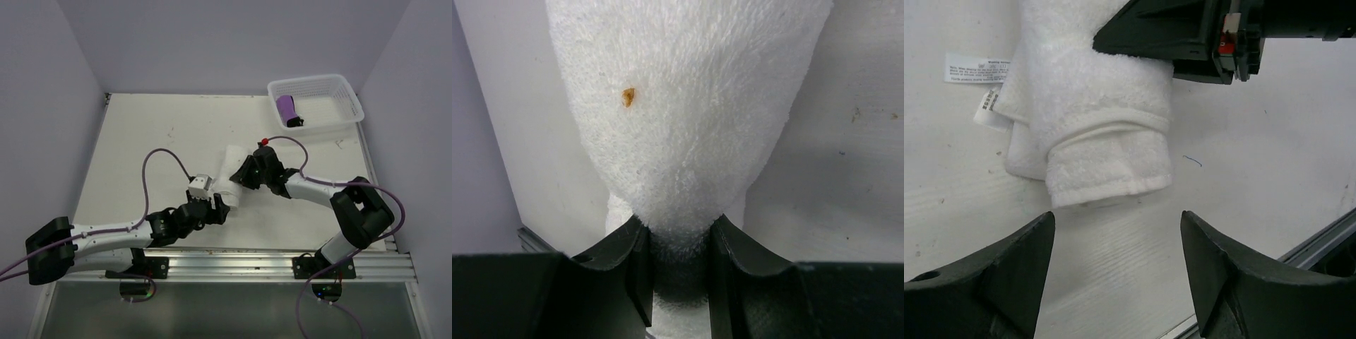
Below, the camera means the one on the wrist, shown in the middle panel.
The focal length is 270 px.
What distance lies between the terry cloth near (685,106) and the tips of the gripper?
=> about 0.079 meters
